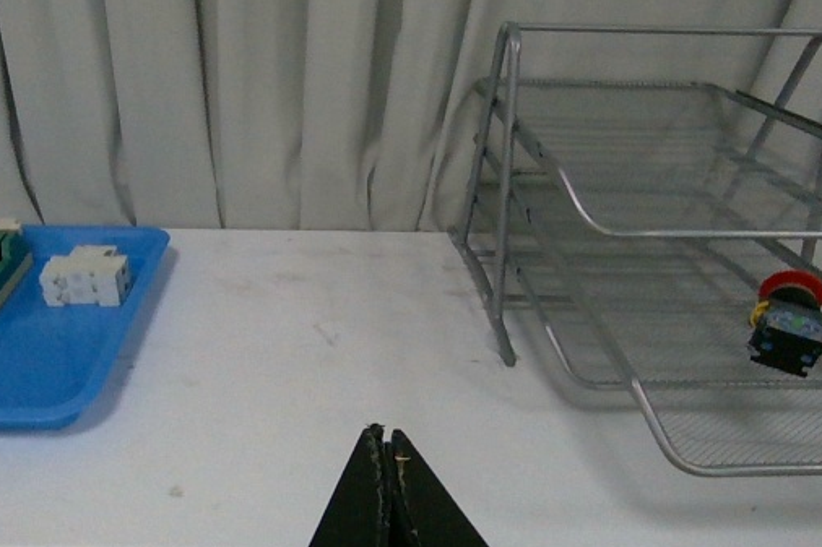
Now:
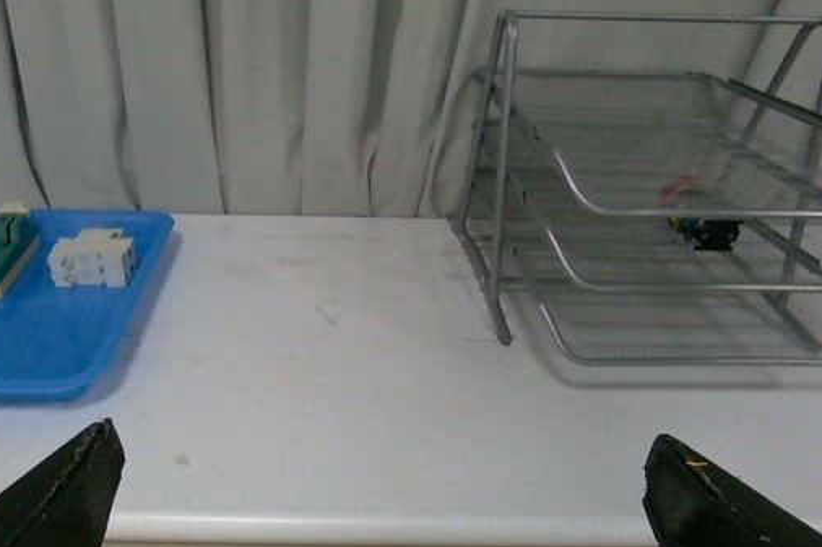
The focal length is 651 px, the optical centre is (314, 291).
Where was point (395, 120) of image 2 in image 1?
[395, 133]
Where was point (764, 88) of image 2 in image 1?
[772, 100]
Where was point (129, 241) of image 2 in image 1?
[123, 258]
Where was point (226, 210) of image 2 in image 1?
[223, 224]
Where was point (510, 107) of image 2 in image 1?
[513, 122]
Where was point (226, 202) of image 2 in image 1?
[223, 216]
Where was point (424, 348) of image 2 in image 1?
[426, 370]
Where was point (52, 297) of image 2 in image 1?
[44, 318]
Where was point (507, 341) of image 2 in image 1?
[511, 362]
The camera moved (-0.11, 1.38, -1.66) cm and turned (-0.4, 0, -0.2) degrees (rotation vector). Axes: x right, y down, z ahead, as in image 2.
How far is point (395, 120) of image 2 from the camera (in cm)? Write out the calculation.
Same point in image 1: (395, 133)
Lens distortion: small
Corrected for the turn = (395, 133) rotated by (0.4, 0, 0.2) degrees = (396, 128)
Parallax in y = 128 − 120 = 8 px, too small to triangulate
Depth ≈ 74.3 cm
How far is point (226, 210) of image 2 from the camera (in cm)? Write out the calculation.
Same point in image 1: (223, 224)
Lens distortion: small
Corrected for the turn = (223, 224) rotated by (0.4, 0, 0.2) degrees = (223, 219)
Parallax in y = 219 − 210 = 9 px, too small to triangulate
Depth ≈ 82.2 cm
